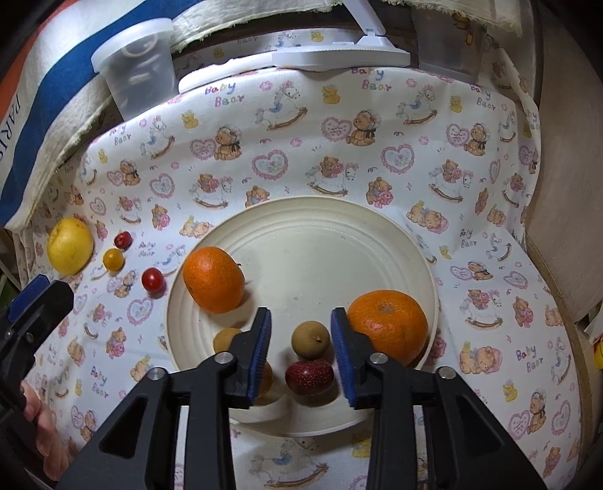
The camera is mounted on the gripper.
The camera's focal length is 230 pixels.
sensor-to-dark red fruit seen at (309, 377) distance (cm) ... 11.0
pixel (319, 300) z distance from camera (cm) ... 16.7
distance camera to the cream plate seen at (320, 245) (cm) ... 20.1
Euclidean distance the dark red fruit seen at (309, 377) to the cream plate seen at (320, 245) (cm) ... 11.7
distance from camera to the brown round fruit seen at (311, 339) (cm) ... 12.5
lens-to-pixel (397, 205) distance (cm) ... 23.6
pixel (286, 262) distance from lens (cm) ... 19.4
pixel (335, 178) observed depth (cm) ... 23.0
